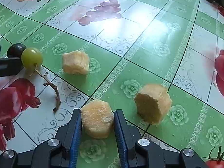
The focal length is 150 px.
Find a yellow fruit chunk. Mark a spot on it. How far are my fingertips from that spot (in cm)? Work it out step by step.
Where the fingertips would meet: at (95, 117), depth ~ 12.9 cm
Yellow fruit chunk: at (97, 118), depth ~ 11.3 cm
Forward = object depth - fingertip depth = 11.3 - 12.9 = -1.6 cm
Right of the fingertips ~ 0.1 cm
Down from the fingertips ~ -0.3 cm
Total distance = sqrt(forward**2 + right**2 + down**2) = sqrt((-1.6)**2 + 0.1**2 + (-0.3)**2) = 1.6 cm
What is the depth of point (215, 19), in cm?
20.3
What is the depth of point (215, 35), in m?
0.18
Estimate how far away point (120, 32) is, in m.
0.19
